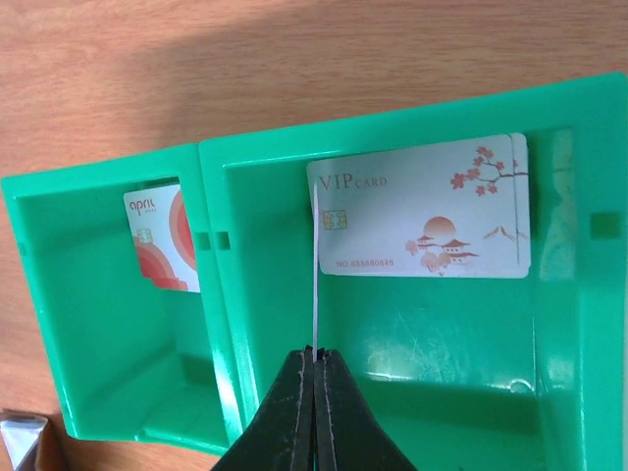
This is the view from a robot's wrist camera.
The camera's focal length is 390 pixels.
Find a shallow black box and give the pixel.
I don't see the shallow black box anywhere in the frame.
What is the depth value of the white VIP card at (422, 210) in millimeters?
162 mm.
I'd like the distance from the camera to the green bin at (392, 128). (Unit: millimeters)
107 mm.
